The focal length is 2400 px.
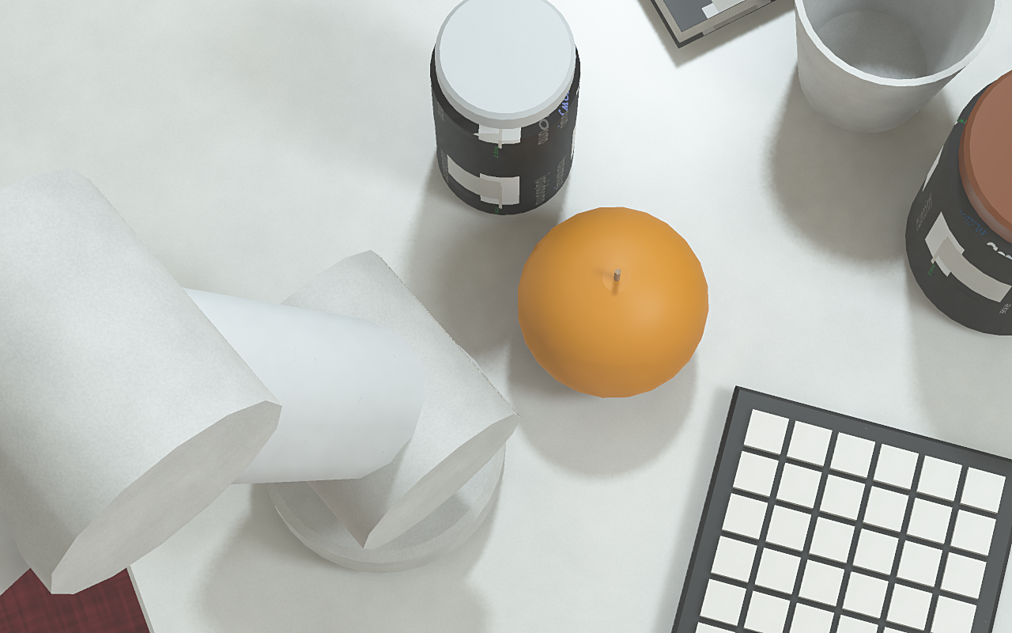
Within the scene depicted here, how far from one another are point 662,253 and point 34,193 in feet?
1.310

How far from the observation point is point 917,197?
1.042m

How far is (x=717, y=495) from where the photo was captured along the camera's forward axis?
1022mm

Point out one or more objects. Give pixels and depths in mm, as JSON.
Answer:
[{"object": "jar", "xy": [505, 103], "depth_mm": 949}]

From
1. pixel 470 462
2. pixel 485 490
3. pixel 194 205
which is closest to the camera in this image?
pixel 470 462

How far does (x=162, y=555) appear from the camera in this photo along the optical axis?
1.030 metres

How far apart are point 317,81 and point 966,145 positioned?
1.001 ft

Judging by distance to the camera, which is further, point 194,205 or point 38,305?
point 194,205

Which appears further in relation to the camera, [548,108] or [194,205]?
[194,205]

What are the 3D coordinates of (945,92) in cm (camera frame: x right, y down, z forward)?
(19.9, -10.1, 108.5)

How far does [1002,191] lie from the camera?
0.937 meters

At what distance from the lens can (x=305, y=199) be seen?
1071mm

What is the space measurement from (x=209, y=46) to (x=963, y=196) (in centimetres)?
35.3

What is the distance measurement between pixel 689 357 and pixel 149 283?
403 millimetres

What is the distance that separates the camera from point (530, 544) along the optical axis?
1031 millimetres

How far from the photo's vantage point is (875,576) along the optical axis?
1014 mm

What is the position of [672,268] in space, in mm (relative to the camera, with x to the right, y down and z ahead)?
(69, -20, 991)

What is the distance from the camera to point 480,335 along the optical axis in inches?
41.54
